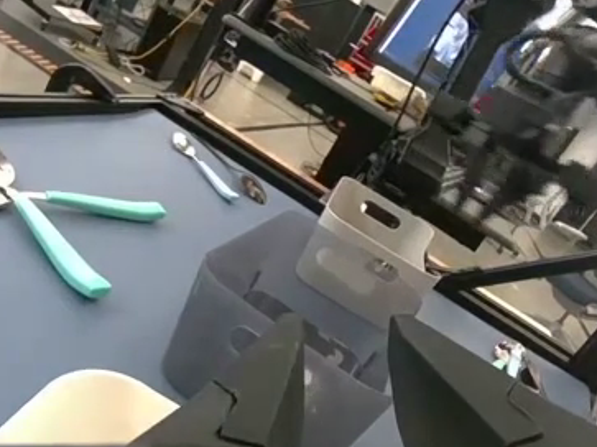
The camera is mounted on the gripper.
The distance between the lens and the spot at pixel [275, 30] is 1.22m.
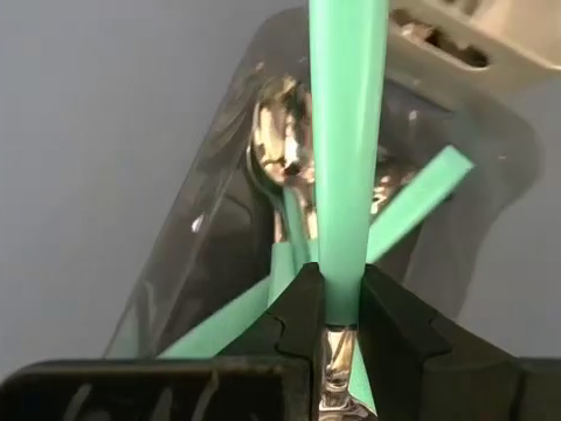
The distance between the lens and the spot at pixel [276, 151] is 0.19m.
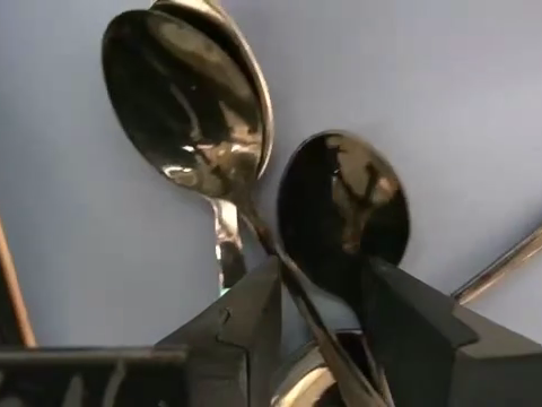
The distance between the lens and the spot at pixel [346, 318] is 0.11m.
